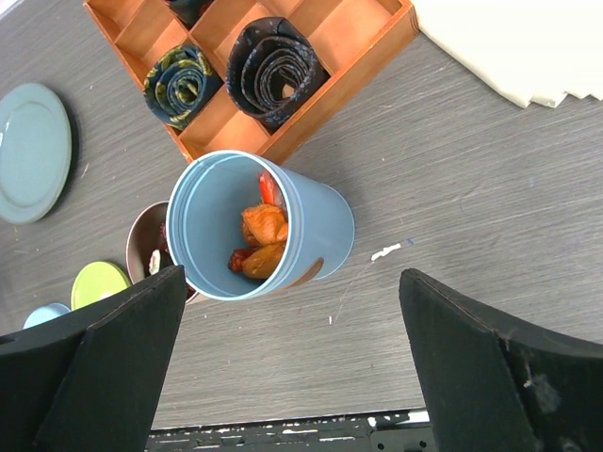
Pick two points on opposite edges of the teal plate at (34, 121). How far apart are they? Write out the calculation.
True size: about 21.1 cm
Edge pixels: (35, 84), (35, 220)
Size in the image = 220 - 84 = 136 px
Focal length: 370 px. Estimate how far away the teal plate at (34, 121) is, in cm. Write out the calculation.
Distance = focal length * true size / size in the image = 370 * 21.1 / 136 = 57.4 cm
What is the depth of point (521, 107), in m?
0.32
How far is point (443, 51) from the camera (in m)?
0.35
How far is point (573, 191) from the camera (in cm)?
30.5
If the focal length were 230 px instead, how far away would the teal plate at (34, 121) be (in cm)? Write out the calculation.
Distance = focal length * true size / size in the image = 230 * 21.1 / 136 = 35.7 cm
